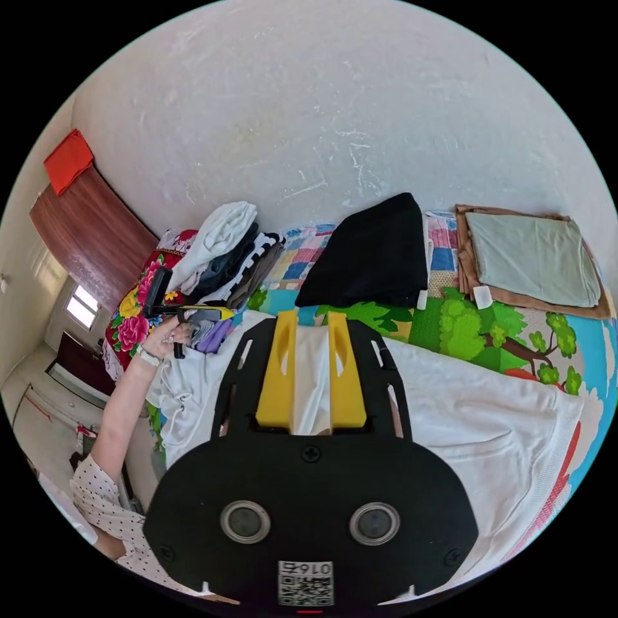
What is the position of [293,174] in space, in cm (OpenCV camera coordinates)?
(-5.9, -46.2, 49.4)

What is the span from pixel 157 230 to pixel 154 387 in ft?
4.51

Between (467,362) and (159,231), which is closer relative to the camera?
(467,362)

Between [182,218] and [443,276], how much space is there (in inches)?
53.06

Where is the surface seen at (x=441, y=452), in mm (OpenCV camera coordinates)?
(167, 177, 151)

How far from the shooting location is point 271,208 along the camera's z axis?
0.66 metres

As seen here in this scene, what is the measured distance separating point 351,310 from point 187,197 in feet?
3.39

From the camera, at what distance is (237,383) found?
70mm

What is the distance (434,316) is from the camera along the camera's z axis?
0.27 m

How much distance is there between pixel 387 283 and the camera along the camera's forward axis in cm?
27.8

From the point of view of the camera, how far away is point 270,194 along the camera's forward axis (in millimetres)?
594

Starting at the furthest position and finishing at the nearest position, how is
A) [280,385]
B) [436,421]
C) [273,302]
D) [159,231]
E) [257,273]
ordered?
[159,231], [257,273], [273,302], [436,421], [280,385]

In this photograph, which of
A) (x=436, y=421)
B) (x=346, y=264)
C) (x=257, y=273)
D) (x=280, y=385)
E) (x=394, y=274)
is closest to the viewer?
(x=280, y=385)

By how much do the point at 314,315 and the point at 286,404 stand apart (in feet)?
1.16

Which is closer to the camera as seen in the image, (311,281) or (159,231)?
(311,281)

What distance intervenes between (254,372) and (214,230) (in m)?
0.51

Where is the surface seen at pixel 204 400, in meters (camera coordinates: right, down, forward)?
(-0.292, 0.237, 0.411)

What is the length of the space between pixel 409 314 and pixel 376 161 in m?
0.42

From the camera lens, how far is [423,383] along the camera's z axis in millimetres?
213

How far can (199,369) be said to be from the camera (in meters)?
0.45

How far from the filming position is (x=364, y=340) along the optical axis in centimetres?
9.1

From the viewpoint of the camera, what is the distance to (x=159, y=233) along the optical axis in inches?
45.29

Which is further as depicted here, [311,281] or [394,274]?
[311,281]
